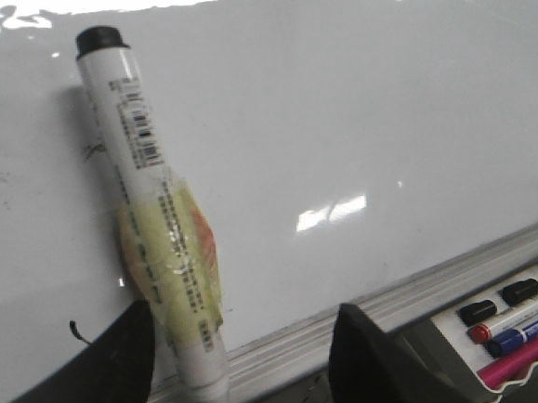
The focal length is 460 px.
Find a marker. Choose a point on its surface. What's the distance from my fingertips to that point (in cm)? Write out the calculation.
Where the fingertips would meet: pixel (245, 334), depth: about 11.6 cm
Marker: pixel (168, 241), depth: about 12.9 cm
Ahead = object depth - fingertip depth = 12.9 - 11.6 = 1.3 cm
Right of the fingertips: about -2.2 cm
Down from the fingertips: about -2.2 cm
Straight-line distance = sqrt(ahead^2 + right^2 + down^2) = sqrt(1.3^2 + (-2.2)^2 + (-2.2)^2) = 3.4 cm
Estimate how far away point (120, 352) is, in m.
0.085
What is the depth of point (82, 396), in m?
0.072
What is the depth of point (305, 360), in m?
0.174
